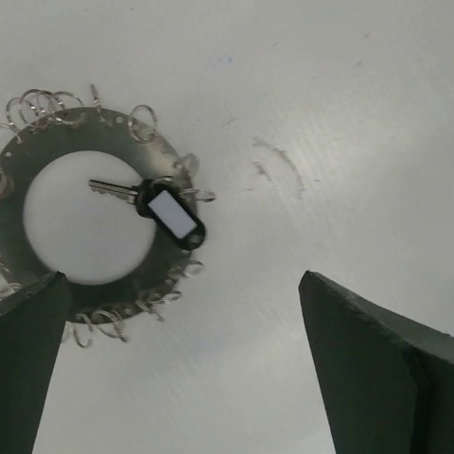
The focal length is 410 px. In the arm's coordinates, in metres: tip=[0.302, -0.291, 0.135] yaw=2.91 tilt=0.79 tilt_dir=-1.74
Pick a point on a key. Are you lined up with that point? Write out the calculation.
Key: pixel (153, 196)
Spot straight below the gripper: (198, 245)
Offset right in the picture ≈ -0.028 m
Offset up in the picture ≈ 0.030 m
Picture right, in the arm's axes = (cos(yaw), sin(yaw)) = (cos(2.91), sin(2.91)) = (-0.973, 0.230)
Picture up, in the arm's axes = (-sin(yaw), cos(yaw)) = (-0.230, -0.973)
Move = offset right × picture right + offset up × picture up = -0.028 × (-0.973, 0.230) + 0.030 × (-0.230, -0.973) = (0.020, -0.036) m
New position = tip + move = (0.302, -0.291) + (0.020, -0.036) = (0.322, -0.327) m
Distance to move = √(0.020² + (-0.036)²) = 0.041 m
Lined up (within 0.02 m)? 0.041 ≥ 0.02, so no
